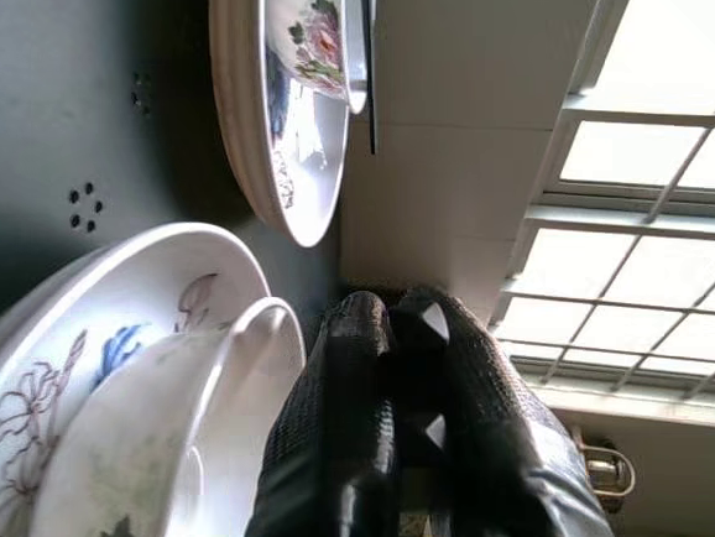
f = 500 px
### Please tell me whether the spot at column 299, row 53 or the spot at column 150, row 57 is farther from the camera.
the spot at column 299, row 53

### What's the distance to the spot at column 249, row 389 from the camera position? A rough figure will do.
approximately 8 inches

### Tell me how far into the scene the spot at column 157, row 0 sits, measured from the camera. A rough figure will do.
approximately 6 inches

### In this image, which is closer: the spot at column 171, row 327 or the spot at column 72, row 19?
the spot at column 72, row 19

